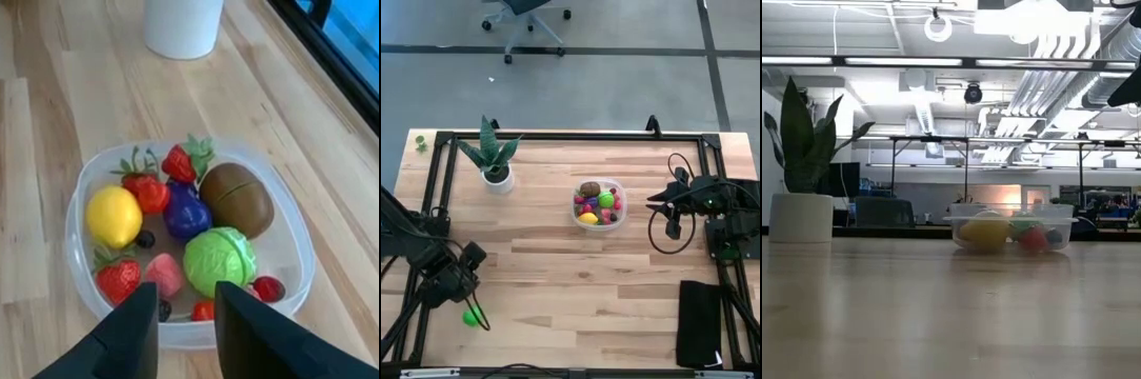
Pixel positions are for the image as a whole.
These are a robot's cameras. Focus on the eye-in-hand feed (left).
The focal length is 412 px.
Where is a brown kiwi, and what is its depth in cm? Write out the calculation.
Location: (237, 196)
Opposite edges: (219, 164), (255, 237)
Apparent size = sqrt((255 - 219)^2 + (237 - 164)^2) = 81 px
Actual size: about 6.4 cm
Depth = focal length * actual size / apparent size = 412 * 6.4 / 81 = 32.6 cm
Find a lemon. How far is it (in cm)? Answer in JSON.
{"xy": [114, 216], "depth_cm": 30.5}
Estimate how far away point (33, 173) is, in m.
0.379
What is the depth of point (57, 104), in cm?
44.2
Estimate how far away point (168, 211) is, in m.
0.321
